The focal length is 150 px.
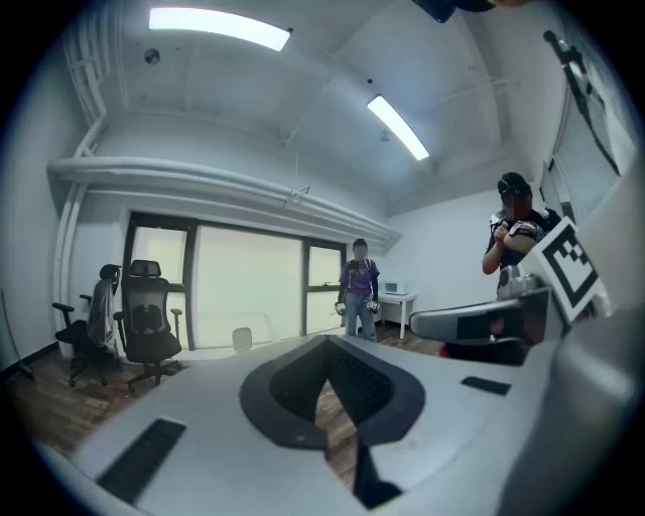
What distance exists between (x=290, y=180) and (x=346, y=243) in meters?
1.591

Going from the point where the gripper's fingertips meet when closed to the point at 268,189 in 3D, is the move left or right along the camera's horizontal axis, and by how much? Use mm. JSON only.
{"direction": "left", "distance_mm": 604}

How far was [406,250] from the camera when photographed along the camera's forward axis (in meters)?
2.968

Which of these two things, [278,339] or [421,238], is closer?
[278,339]

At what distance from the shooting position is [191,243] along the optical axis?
147.7 cm

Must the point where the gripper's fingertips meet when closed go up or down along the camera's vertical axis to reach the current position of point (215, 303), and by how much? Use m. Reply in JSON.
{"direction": "down", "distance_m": 0.506}

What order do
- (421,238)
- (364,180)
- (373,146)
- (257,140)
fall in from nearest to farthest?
(257,140)
(373,146)
(421,238)
(364,180)

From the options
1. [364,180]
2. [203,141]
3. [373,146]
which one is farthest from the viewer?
[364,180]

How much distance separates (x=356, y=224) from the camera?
2.514 metres

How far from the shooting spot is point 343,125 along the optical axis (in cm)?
174.1

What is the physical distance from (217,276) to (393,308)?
3.287m

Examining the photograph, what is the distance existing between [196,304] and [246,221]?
3.894 ft

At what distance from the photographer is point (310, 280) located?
2478 millimetres

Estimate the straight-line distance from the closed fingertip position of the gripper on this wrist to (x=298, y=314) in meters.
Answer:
2.384

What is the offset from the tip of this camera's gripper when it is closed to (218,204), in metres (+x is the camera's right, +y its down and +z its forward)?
(-1.174, -0.655, 1.307)

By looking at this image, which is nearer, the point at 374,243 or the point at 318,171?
the point at 318,171

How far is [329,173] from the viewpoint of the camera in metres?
2.417

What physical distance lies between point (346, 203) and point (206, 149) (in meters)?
2.222

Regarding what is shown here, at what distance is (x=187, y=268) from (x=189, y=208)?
2.313 feet

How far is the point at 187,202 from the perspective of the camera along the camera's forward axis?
122.8 cm

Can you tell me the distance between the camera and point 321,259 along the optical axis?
266.3 cm

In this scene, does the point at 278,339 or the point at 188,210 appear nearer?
the point at 188,210

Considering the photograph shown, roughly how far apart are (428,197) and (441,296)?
1964 mm

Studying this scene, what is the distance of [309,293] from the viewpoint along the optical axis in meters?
2.450

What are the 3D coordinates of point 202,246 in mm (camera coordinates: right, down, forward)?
(-1500, -151, 1567)

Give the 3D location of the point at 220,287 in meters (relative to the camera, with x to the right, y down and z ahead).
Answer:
(-1.300, 0.364, 1.663)

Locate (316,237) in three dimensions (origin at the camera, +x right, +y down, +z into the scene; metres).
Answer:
(-0.126, -0.364, 2.557)
